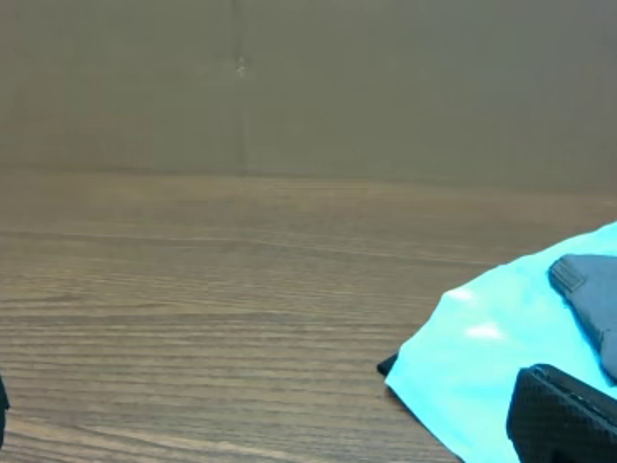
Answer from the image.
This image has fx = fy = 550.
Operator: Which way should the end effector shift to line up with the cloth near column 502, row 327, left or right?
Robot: right
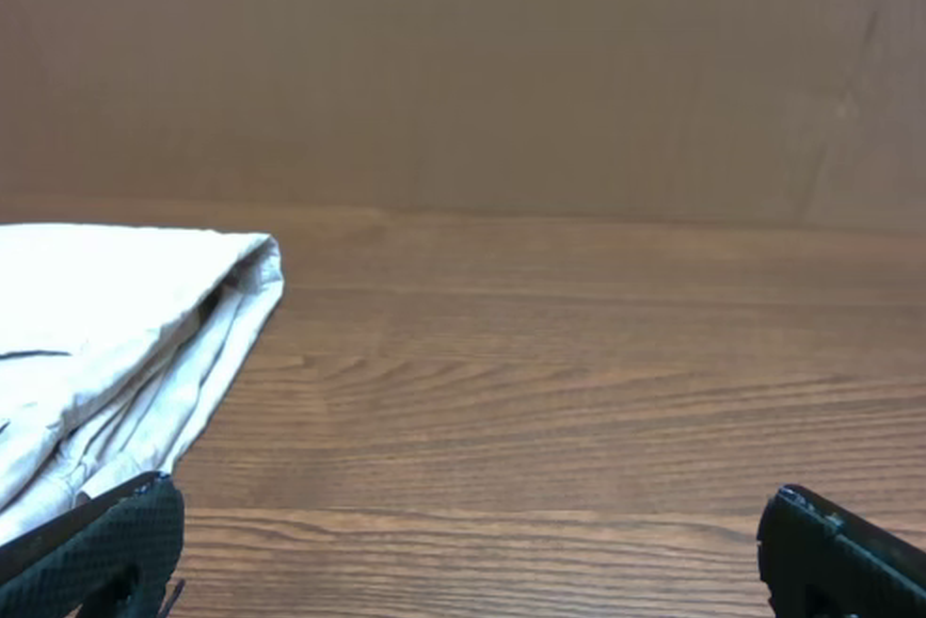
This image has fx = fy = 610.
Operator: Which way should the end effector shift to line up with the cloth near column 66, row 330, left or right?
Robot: left
